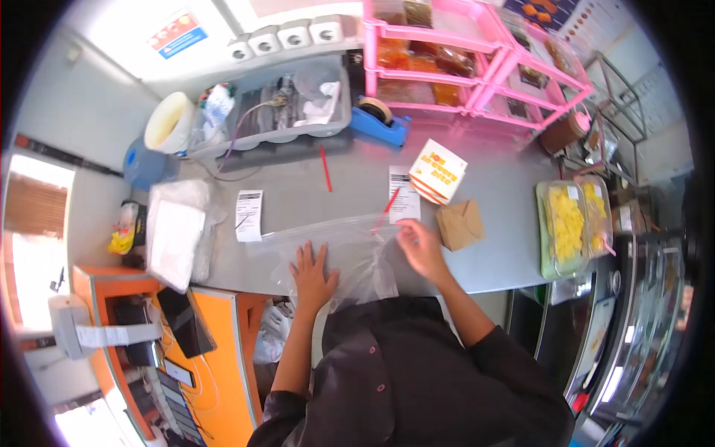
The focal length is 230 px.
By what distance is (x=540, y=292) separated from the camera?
0.977 metres

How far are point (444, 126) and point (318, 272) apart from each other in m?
0.590

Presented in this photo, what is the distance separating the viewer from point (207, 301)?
581 mm

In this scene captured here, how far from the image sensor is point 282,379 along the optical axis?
367mm

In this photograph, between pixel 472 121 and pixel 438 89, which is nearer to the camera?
pixel 438 89

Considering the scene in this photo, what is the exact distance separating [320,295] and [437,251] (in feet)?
0.896

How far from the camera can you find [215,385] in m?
0.549

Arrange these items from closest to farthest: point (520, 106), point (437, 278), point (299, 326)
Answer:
point (437, 278)
point (299, 326)
point (520, 106)

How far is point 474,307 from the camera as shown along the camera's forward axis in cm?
36.2

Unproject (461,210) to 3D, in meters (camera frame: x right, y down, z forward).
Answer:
(0.260, -0.041, 0.491)

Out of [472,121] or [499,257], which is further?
[472,121]

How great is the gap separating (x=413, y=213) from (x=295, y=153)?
404 mm

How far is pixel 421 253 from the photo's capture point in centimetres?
41.3

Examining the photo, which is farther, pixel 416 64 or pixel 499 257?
pixel 499 257

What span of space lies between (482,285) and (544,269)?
245mm

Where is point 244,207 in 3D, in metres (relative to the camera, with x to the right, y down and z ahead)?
(-0.304, -0.057, 0.606)

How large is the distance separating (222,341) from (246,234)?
1.141 feet

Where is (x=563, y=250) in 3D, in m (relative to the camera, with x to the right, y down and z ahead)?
(0.706, 0.078, 0.507)

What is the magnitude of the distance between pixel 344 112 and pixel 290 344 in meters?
0.546

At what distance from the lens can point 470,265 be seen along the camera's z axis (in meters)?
0.562

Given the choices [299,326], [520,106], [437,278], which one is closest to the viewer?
[437,278]

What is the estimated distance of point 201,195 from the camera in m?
0.603

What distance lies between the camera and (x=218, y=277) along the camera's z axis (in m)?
0.596
